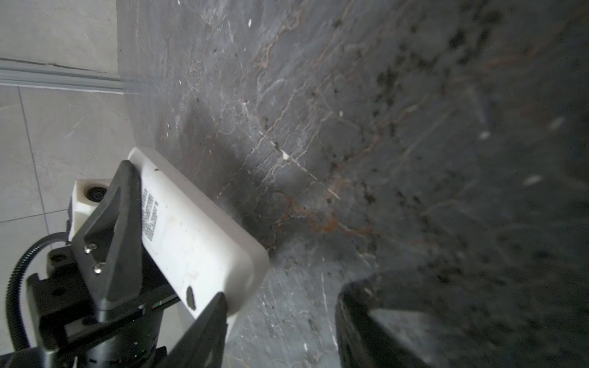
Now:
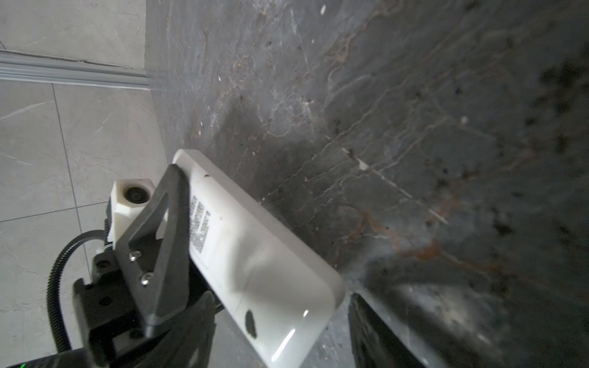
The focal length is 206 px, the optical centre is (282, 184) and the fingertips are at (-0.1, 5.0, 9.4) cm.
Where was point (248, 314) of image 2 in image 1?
[188, 289]
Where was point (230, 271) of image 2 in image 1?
[174, 254]
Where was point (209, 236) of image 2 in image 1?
[157, 224]
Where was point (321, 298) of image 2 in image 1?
[244, 266]
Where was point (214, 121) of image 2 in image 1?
[178, 123]
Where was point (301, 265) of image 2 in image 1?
[229, 241]
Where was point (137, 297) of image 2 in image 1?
[90, 285]
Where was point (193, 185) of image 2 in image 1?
[144, 178]
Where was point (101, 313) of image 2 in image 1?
[52, 302]
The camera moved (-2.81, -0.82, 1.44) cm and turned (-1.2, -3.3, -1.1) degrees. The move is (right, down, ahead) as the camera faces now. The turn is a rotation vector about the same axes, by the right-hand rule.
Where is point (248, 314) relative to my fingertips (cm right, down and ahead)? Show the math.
Same point in image 1: (188, 289)
Lens distortion: small
Without the rotation = (188, 289) rotated by (1.2, 3.3, 1.1) degrees = (201, 280)
Disparity in x = 201 − 248 = -47 px
Pixels from centre = 201 − 282 = -81 px
Depth = (focal length × move right − pixels from centre × move ahead) ÷ disparity = (206 × (-2.81) − (-81) × 1.44) ÷ (-47) = (-578.86 − (-116.64)) ÷ (-47) = -462.22 ÷ (-47) = 9.8 cm
Right of the camera ≈ -1.6 cm
Down from the camera ≈ 5.8 cm
From the fingertips = (right, down, depth) − fingertips = (-1.6, 5.8, 9.8) − (-0.1, 5.0, 9.4) = (-1.5, 0.8, 0.4) cm
Between the fingers? yes
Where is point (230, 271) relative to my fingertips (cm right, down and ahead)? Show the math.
Same point in image 1: (174, 254)
Lens distortion: small
Without the rotation = (174, 254) rotated by (1.2, 3.3, 1.1) degrees = (188, 245)
Disparity in x = 188 − 230 = -42 px
Pixels from centre = 188 − 282 = -94 px
Depth = (focal length × move right − pixels from centre × move ahead) ÷ disparity = (206 × (-2.81) − (-94) × 1.44) ÷ (-42) = (-578.86 − (-135.36)) ÷ (-42) = -443.5 ÷ (-42) = 10.6 cm
Right of the camera ≈ -2.7 cm
Down from the camera ≈ 4.2 cm
From the fingertips = (right, down, depth) − fingertips = (-2.7, 4.2, 10.6) − (-0.1, 5.0, 9.4) = (-2.6, -0.8, 1.2) cm
Between the fingers? maybe
